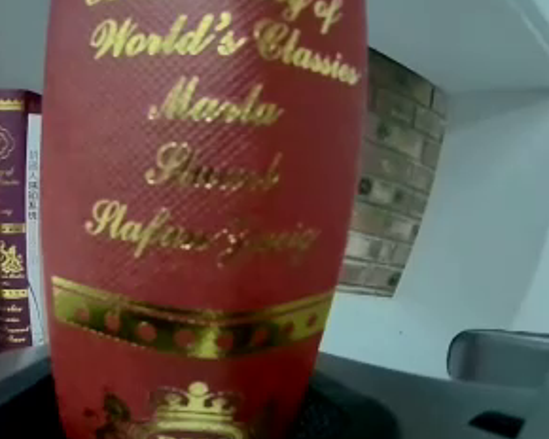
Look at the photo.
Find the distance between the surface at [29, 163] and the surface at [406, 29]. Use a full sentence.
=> The surface at [29, 163] and the surface at [406, 29] are 19.5 inches apart.
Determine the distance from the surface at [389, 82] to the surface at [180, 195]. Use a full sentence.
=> From the surface at [389, 82] to the surface at [180, 195] it is 25.6 inches.
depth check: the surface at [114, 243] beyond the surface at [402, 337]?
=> No
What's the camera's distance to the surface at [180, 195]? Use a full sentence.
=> The distance from the camera to the surface at [180, 195] is 1.6 inches.
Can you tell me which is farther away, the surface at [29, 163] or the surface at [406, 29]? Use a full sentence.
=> Between the surface at [29, 163] and the surface at [406, 29], the more distant from the lens is the surface at [406, 29].
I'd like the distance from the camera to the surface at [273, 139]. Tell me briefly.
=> The scene depth at the surface at [273, 139] is 1.8 inches.
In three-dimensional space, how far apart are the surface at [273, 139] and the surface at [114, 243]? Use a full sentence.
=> The surface at [273, 139] and the surface at [114, 243] sit about 1.2 inches from each other.
